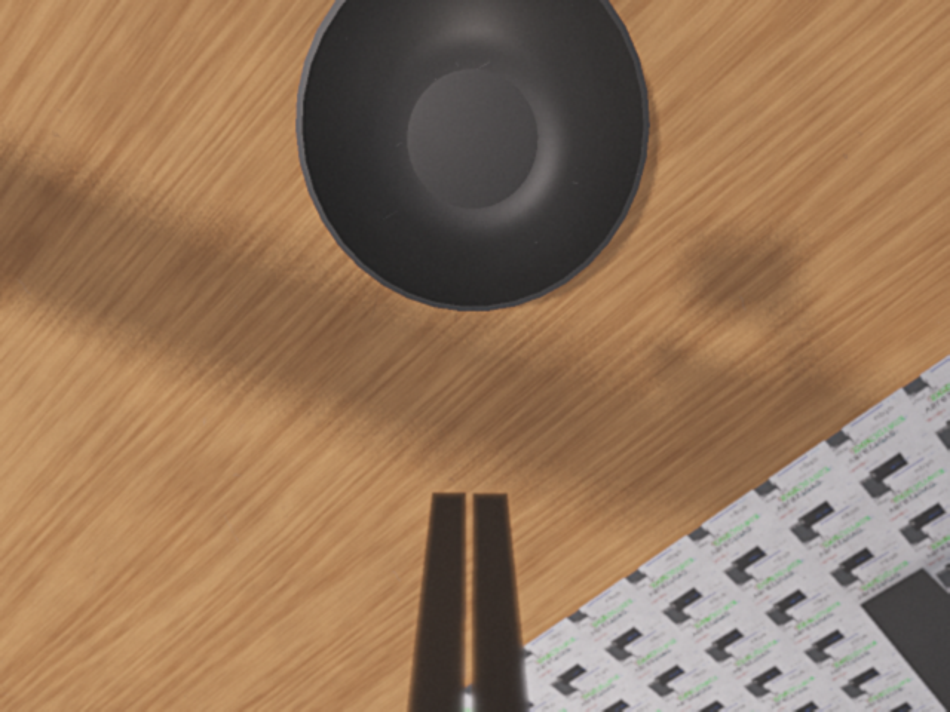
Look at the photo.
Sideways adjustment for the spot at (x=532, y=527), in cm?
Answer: right by 4.4 cm
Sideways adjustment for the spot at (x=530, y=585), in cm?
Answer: right by 4.4 cm
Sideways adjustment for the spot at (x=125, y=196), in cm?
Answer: left by 19.6 cm
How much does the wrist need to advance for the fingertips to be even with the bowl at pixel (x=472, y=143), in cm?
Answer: about 26.5 cm
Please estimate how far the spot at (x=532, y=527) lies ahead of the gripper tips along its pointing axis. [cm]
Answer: about 27.5 cm
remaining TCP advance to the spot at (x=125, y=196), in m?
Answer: about 0.269 m
